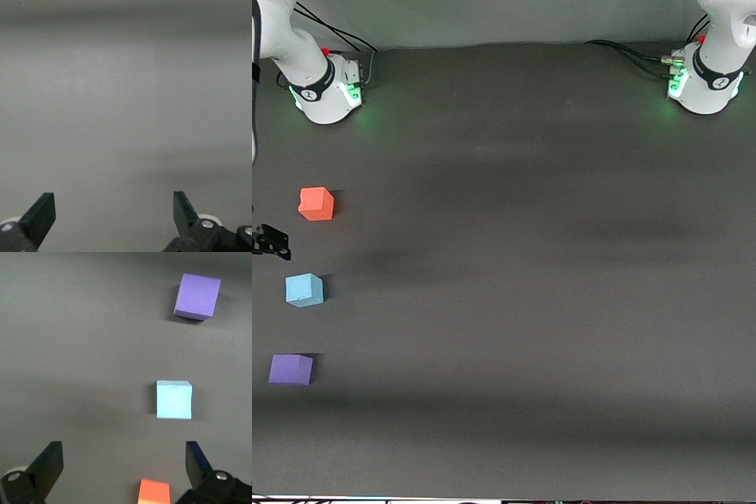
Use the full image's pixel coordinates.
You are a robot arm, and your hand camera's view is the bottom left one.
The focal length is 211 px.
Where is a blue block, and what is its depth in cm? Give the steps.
Pixel: (174, 400)
Opposite edges: (173, 418), (174, 381)
Apparent span = sqrt((174 - 173)^2 + (418 - 381)^2) = 37 px
True span ≈ 7.1 cm
Depth = focal length * true span / apparent span = 211 * 7.1 / 37 = 40.5 cm
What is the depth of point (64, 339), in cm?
43.8
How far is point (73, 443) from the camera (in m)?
0.464
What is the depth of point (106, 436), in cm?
45.4
